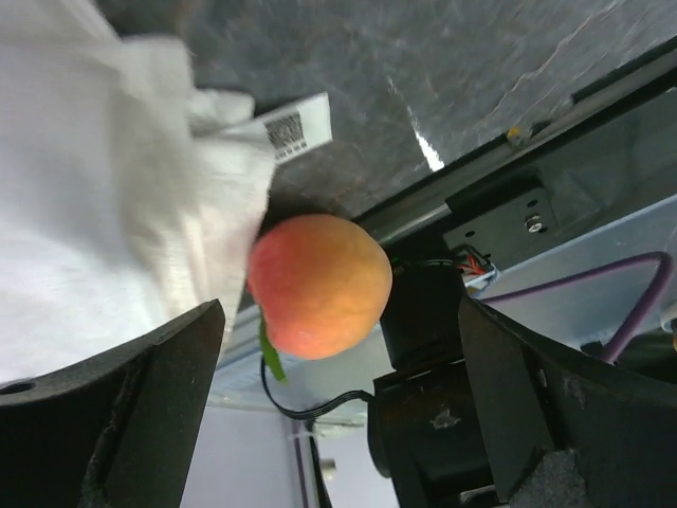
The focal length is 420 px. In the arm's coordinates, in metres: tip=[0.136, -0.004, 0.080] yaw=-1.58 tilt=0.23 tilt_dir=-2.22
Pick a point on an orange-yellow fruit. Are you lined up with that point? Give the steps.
Orange-yellow fruit: pixel (321, 274)
Going straight down, the gripper lands at: (309, 154)
Gap right in the image ≈ -0.004 m
Gap up in the image ≈ -0.027 m
Image right, in the arm's axes = (cos(yaw), sin(yaw)) = (cos(-1.58), sin(-1.58)) = (-0.009, -1.000)
Image up, in the arm's axes = (-sin(yaw), cos(yaw)) = (1.000, -0.009)
Move = gap right * image right + gap up * image up = -0.004 * (-0.009, -1.000) + (-0.027) * (1.000, -0.009) = (-0.027, 0.004) m
Target = tip + move = (0.136, -0.004) + (-0.027, 0.004) = (0.109, 0.000) m
Distance to move = sqrt((-0.027)^2 + 0.004^2) = 0.027 m
Lined up (within 0.02 m)? 0.027 >= 0.02, so no
